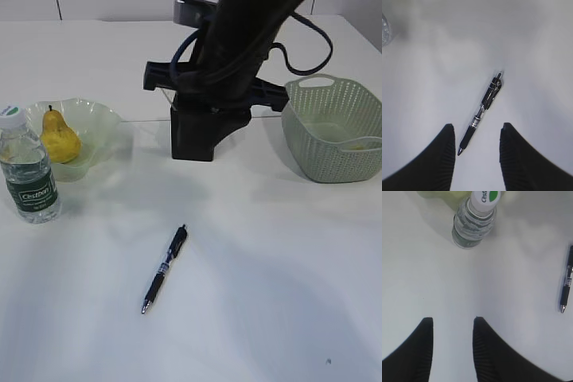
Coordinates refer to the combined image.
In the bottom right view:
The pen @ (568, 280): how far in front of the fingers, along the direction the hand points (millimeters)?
Around 275 mm forward.
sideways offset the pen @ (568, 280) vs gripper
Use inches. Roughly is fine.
My estimate is 9 in to the right.
